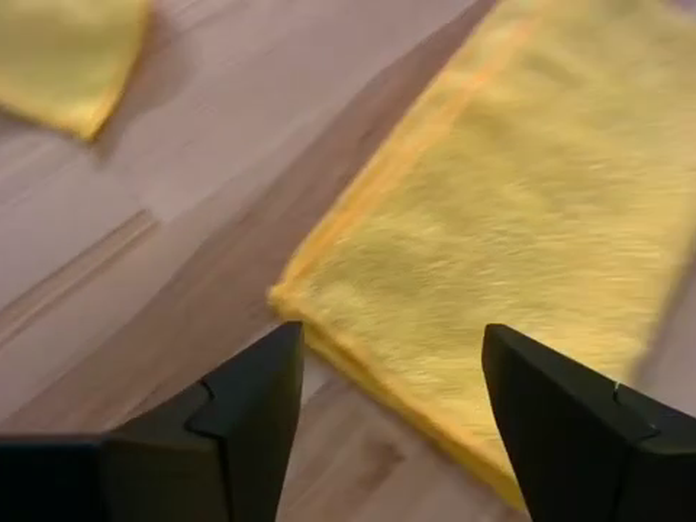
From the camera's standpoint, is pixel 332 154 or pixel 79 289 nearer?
pixel 79 289

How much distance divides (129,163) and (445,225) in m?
0.14

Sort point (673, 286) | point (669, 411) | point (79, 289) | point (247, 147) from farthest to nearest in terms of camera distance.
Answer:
point (673, 286) > point (247, 147) > point (79, 289) > point (669, 411)

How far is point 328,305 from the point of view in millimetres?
195

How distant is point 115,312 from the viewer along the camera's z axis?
6.96 inches

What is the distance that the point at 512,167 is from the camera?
232mm

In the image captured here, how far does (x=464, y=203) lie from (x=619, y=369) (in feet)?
0.35

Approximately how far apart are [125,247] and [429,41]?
176 mm

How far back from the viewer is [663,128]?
261 millimetres

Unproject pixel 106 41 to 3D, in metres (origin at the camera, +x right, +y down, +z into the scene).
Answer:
(-0.096, -0.088, 0.189)

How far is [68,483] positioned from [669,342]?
26.3 centimetres

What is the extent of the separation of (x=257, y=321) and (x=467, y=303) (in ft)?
0.30

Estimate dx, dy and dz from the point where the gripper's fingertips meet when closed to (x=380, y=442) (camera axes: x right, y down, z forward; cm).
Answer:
(0.0, 5.2, 7.6)

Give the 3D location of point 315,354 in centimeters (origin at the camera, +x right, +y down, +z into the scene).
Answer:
(-1.3, 3.8, 18.9)

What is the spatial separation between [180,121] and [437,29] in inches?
5.46

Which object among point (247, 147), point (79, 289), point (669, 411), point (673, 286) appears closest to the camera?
point (669, 411)

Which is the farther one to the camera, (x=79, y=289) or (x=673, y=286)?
(x=673, y=286)

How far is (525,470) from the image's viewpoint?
3.27 inches

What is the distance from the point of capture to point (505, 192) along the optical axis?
227 mm

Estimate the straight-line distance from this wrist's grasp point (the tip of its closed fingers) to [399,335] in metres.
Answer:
0.09

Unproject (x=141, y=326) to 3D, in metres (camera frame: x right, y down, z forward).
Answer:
(-0.077, 0.025, 0.177)

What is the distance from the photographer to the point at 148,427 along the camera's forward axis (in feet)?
0.20

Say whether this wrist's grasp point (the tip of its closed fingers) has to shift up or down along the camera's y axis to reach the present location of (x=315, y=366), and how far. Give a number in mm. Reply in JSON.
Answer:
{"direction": "down", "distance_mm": 22}

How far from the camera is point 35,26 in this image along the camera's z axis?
0.631 feet

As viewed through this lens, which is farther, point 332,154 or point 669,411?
point 332,154

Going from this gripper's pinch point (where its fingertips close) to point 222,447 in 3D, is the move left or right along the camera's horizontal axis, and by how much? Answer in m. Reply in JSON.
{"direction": "left", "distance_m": 0.028}

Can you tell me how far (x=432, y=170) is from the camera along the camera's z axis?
222mm
